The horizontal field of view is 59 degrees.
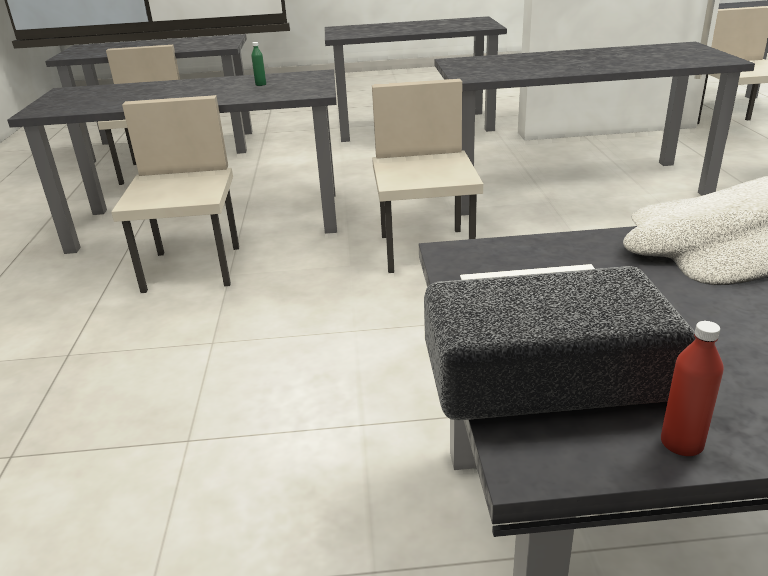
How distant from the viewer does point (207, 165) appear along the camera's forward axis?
11.172ft

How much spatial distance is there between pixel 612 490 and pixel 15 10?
615.6 cm

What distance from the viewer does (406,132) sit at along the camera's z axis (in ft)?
11.16

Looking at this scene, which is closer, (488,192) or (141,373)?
(141,373)

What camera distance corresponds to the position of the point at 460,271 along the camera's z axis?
5.687ft

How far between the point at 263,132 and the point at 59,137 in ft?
5.70

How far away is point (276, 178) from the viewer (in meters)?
4.54

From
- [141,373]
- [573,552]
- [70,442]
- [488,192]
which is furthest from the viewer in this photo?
[488,192]

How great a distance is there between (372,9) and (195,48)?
2860 millimetres

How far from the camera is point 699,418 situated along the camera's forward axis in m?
1.09

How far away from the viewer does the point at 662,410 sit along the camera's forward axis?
123.8 cm

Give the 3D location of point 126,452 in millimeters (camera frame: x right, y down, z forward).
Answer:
(-876, 559, 2298)

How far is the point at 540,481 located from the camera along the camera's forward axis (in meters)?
1.10

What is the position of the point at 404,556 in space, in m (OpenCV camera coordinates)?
(0.057, 0.747, 1.880)

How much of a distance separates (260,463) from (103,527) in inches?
19.57

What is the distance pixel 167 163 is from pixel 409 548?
2.32m

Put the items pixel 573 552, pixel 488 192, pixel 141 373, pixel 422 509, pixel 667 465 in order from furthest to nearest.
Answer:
1. pixel 488 192
2. pixel 141 373
3. pixel 422 509
4. pixel 573 552
5. pixel 667 465

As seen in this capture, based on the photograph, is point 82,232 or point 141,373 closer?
point 141,373

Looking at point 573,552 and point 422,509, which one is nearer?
point 573,552

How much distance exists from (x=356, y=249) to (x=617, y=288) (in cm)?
233.0

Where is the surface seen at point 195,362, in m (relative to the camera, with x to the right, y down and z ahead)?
(-0.763, 0.302, 2.736)

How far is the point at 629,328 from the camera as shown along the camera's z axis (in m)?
1.19

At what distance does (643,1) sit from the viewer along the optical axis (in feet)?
14.96
